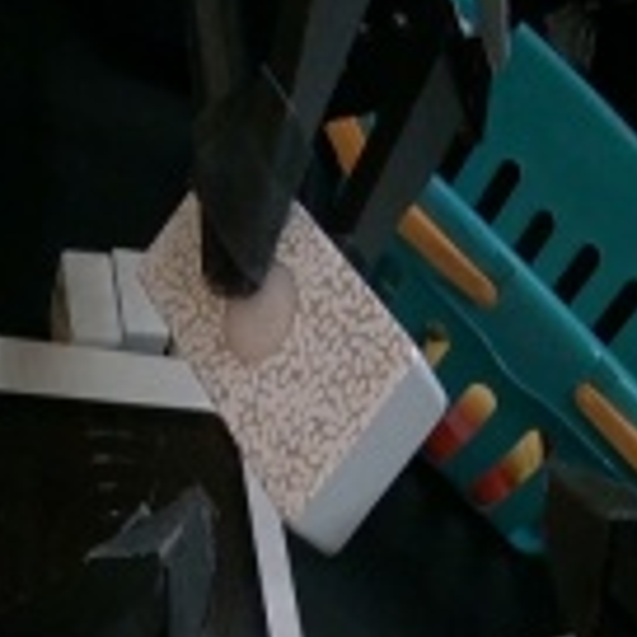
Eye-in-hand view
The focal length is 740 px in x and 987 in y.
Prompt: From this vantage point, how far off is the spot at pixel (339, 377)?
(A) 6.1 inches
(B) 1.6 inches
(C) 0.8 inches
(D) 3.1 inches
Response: (A)

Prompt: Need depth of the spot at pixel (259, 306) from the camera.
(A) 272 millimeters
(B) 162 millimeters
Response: (B)

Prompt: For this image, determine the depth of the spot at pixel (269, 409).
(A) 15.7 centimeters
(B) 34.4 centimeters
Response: (A)

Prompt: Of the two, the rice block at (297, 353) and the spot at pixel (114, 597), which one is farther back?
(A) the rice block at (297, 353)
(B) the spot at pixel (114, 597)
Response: (A)

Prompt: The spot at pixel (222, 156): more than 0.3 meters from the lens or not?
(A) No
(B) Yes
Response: (A)

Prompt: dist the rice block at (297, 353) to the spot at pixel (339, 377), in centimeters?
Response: 1.0 centimeters

